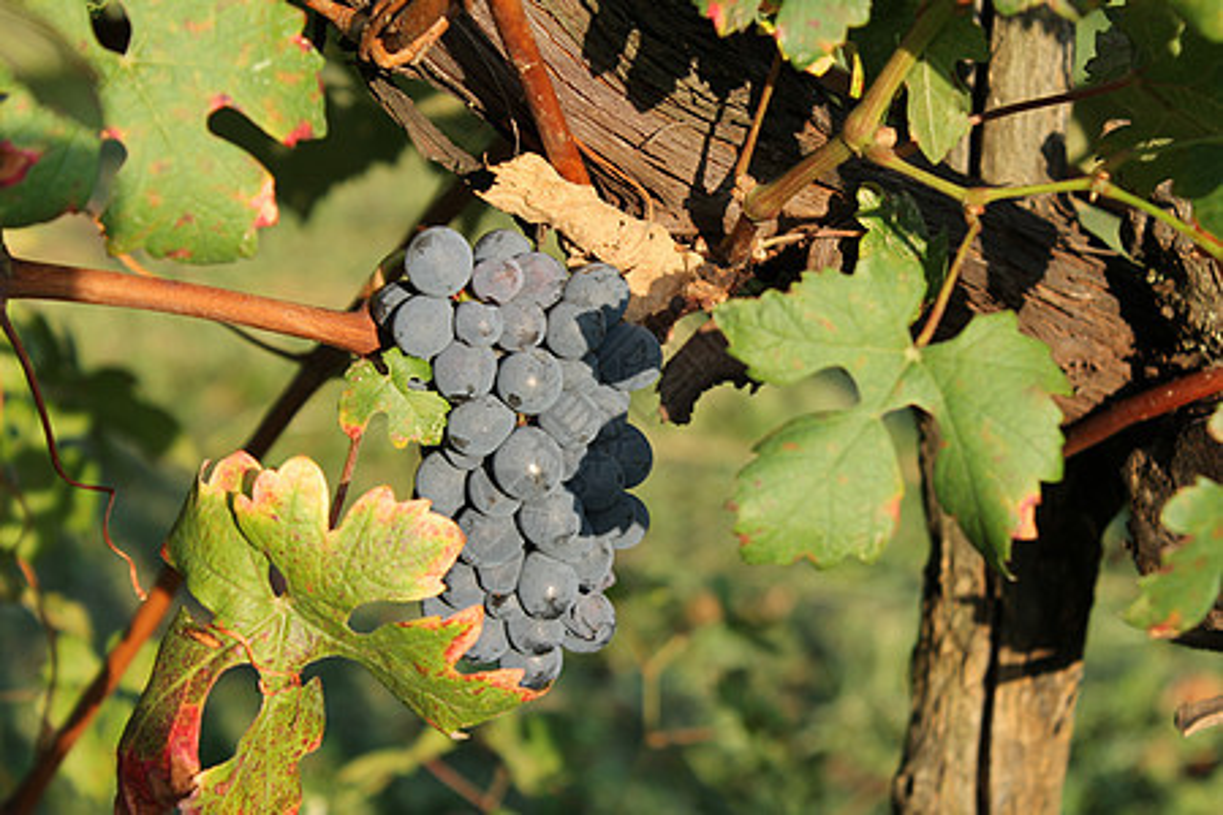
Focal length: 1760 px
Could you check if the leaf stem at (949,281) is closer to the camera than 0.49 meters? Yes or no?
Yes

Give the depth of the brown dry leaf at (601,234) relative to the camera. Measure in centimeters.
38.5 centimeters

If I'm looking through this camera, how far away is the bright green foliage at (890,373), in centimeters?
35.4 centimeters

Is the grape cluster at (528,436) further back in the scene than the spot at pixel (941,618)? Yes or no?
No

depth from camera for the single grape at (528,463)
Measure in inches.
14.3 inches

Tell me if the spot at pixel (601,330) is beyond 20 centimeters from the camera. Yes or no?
Yes

